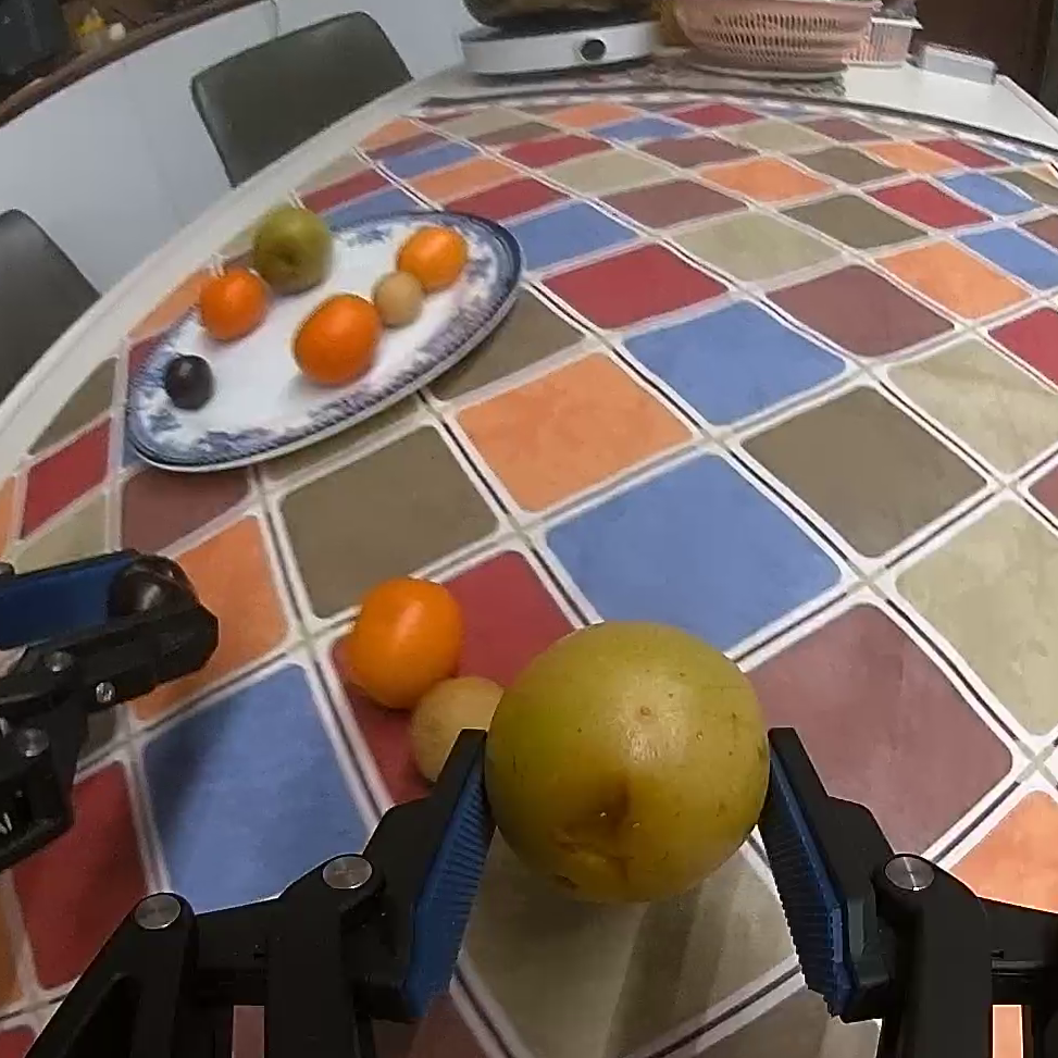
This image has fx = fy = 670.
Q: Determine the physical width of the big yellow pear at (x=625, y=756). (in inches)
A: 1.7in
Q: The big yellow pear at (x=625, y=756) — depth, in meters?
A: 0.088m
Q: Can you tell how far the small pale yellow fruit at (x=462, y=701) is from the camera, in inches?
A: 5.9in
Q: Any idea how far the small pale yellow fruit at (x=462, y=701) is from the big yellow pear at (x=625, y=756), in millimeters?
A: 72mm
